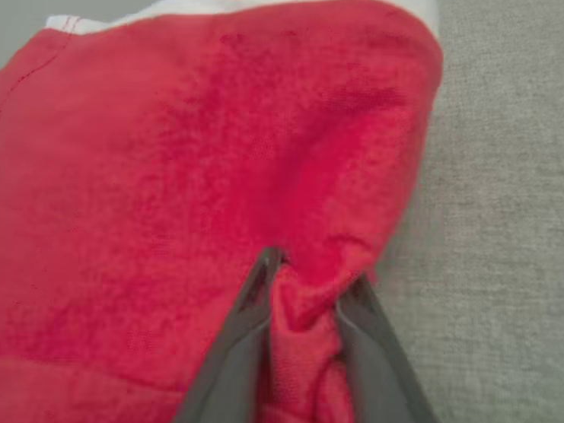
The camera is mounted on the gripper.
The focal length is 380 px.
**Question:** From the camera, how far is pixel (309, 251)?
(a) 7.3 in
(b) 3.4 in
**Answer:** (b)

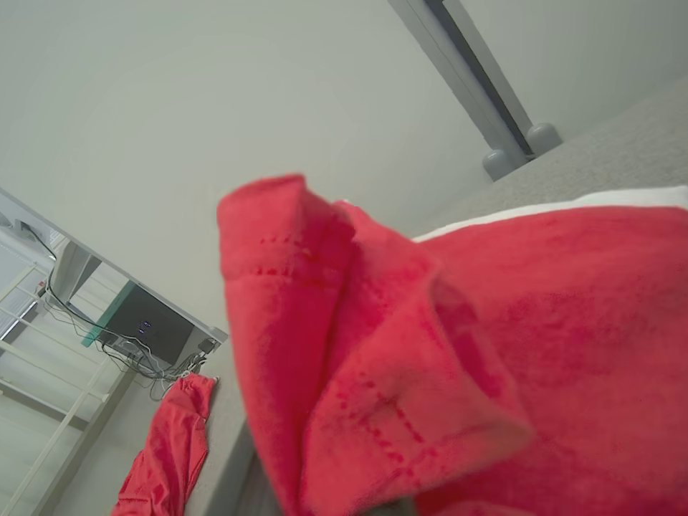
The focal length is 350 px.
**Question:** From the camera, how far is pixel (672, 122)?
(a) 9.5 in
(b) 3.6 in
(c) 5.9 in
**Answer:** (a)

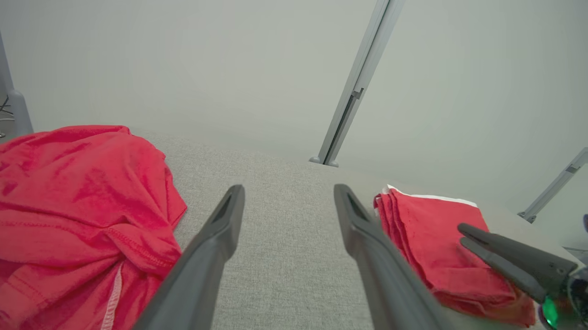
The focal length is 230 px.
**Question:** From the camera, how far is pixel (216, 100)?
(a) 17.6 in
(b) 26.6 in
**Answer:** (b)

